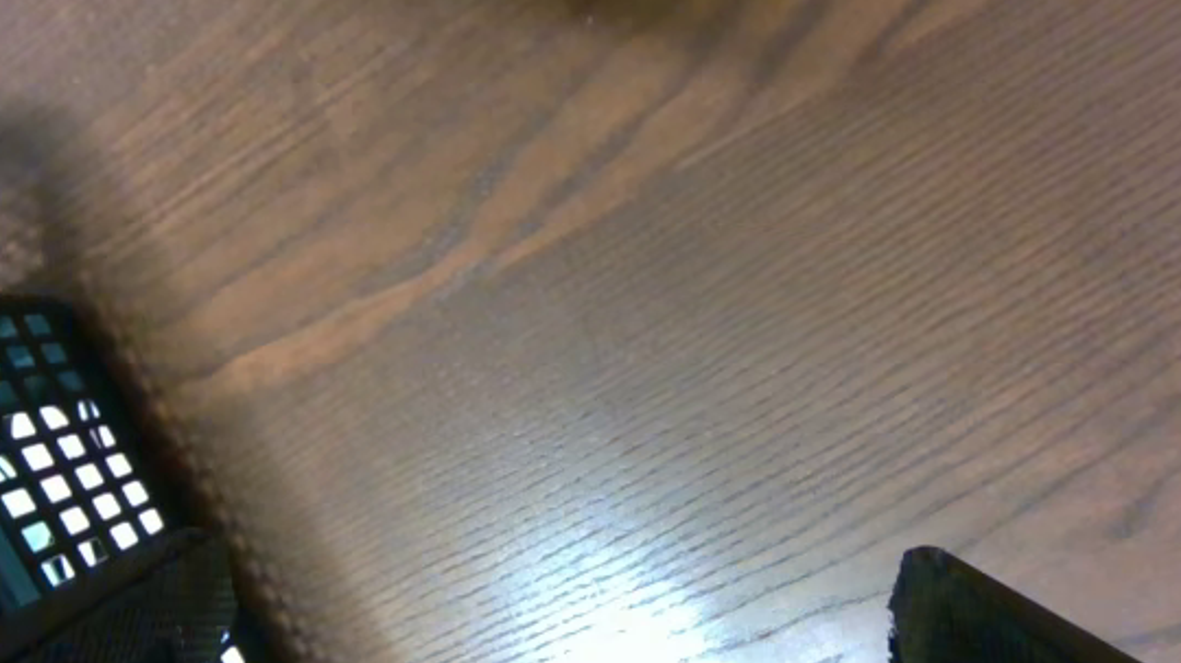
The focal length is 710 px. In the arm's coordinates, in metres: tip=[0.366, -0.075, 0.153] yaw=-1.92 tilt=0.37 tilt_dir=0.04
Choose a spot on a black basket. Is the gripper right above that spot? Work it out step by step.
Black basket: at (16, 491)
Going straight down, the gripper lands at: (624, 394)
Error right in the image ≈ -0.184 m
Error up in the image ≈ -0.024 m
Image right, in the arm's axes = (cos(yaw), sin(yaw)) = (cos(-1.92), sin(-1.92)) = (-0.342, -0.940)
Image up, in the arm's axes = (-sin(yaw), cos(yaw)) = (0.940, -0.342)
Move = error right × image right + error up × image up = -0.184 × (-0.342, -0.940) + (-0.024) × (0.940, -0.342) = (0.040, 0.181) m
New position = tip + move = (0.366, -0.075) + (0.040, 0.181) = (0.406, 0.106) m
Distance to move = √(0.040² + 0.181²) = 0.185 m
Lined up (within 0.02 m)? 0.185 ≥ 0.02, so no
